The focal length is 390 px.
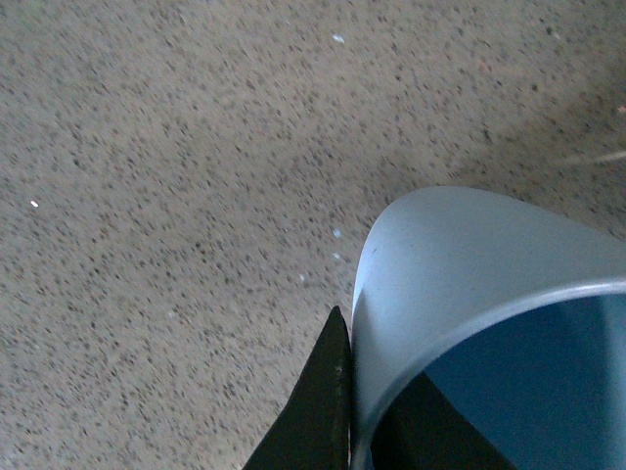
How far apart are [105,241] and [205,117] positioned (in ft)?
0.256

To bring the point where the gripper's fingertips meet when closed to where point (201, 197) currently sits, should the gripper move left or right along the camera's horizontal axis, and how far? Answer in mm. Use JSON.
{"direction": "left", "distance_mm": 62}

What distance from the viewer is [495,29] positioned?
0.587ft

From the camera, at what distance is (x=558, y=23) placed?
0.178 metres

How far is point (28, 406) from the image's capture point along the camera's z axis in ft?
0.635

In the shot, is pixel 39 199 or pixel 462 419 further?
pixel 39 199

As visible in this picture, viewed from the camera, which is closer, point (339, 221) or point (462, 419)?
point (462, 419)

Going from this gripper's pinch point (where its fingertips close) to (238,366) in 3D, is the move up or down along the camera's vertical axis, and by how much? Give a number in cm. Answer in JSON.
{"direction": "down", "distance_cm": 4.0}

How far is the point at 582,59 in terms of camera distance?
177 mm

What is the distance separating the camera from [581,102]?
177mm

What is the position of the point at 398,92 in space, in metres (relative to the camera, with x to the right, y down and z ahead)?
(0.040, -0.069, 0.183)

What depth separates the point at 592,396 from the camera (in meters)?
0.106

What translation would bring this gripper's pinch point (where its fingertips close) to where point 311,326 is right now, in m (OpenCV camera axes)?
(-0.009, 0.020, 0.086)

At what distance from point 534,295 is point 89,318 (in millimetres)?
198

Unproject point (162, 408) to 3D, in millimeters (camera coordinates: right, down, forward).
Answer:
(-74, 83, 191)

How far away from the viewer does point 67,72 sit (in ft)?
0.619

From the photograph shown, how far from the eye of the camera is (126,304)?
19.1cm

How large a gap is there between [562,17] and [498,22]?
1.14 inches

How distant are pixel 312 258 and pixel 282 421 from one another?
0.125 metres

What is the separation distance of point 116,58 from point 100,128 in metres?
0.035

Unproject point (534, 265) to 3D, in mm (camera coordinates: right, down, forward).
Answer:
(37, 4, 65)

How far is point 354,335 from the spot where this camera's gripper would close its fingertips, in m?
0.013

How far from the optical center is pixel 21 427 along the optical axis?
19.4cm

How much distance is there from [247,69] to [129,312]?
0.131 meters
